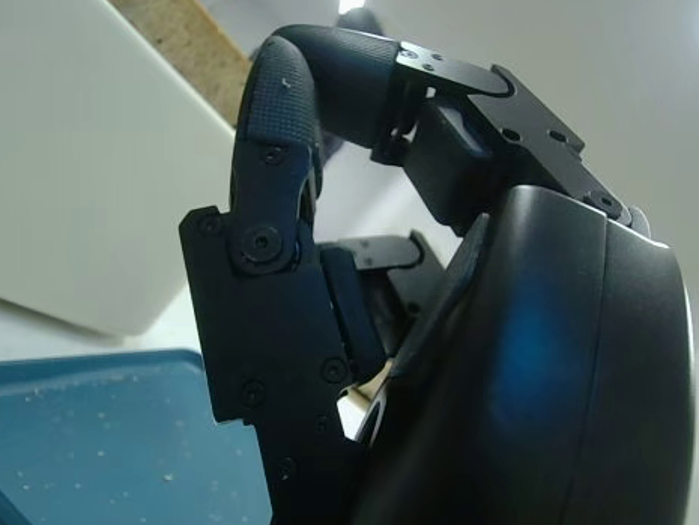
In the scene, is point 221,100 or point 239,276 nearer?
point 239,276

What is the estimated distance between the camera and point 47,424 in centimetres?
19.3

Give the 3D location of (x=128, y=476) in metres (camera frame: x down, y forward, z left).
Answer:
(0.096, 0.201, 0.099)

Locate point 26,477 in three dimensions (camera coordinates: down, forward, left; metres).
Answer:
(0.078, 0.164, 0.118)

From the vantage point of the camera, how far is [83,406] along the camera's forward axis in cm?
22.0

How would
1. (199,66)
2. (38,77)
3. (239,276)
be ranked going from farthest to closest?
(199,66) > (38,77) > (239,276)

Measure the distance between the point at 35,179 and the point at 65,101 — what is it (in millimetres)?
40

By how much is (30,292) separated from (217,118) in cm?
13.8

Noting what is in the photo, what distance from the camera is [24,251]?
0.24 meters

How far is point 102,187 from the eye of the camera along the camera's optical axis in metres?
0.25

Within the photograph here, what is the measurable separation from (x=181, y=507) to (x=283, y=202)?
190 millimetres

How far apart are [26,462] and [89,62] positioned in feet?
0.56

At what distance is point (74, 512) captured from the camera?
6.54 inches

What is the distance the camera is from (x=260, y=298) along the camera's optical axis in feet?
0.26

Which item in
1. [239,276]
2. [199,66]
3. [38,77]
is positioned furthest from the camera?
[199,66]

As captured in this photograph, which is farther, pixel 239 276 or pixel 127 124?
pixel 127 124

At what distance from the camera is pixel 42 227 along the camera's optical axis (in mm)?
236

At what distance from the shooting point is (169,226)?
284mm

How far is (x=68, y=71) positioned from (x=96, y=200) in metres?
0.07

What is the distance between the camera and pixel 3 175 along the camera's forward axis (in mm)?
214

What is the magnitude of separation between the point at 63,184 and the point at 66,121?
32 mm

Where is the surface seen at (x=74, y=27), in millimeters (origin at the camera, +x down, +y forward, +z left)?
(-99, 203, 117)

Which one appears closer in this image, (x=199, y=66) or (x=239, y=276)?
(x=239, y=276)
